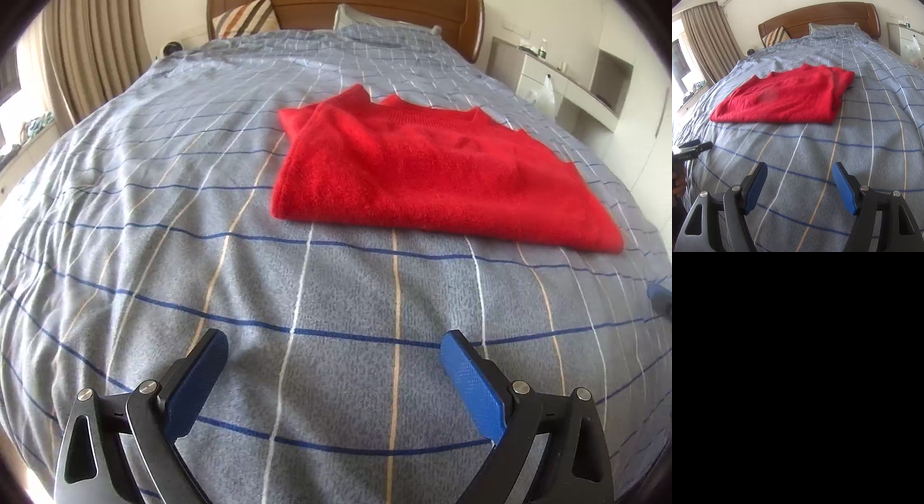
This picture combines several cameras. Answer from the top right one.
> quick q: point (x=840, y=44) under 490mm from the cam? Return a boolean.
False
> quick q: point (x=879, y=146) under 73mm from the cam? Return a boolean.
False
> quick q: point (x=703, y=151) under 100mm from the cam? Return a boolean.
False
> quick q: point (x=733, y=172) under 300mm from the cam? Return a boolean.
True
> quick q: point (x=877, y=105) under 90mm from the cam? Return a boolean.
False
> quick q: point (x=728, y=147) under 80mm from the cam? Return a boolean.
False
